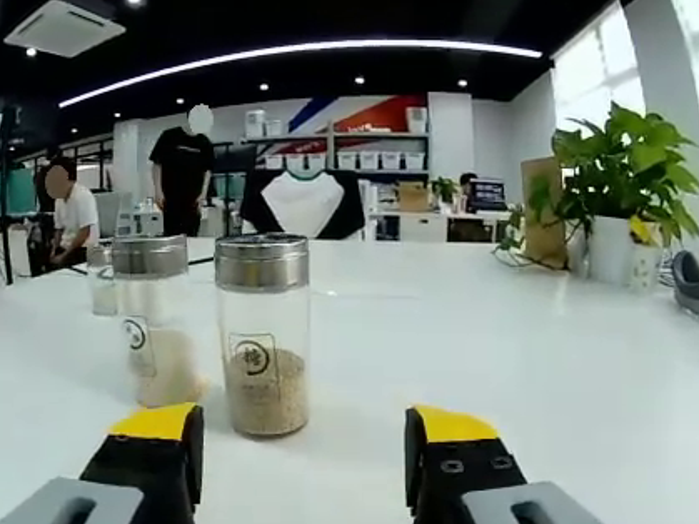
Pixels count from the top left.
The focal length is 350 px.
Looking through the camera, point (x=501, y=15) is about 2.8 meters away.
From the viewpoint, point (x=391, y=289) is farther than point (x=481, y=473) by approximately 0.5 meters.
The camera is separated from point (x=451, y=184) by 3.1 meters.
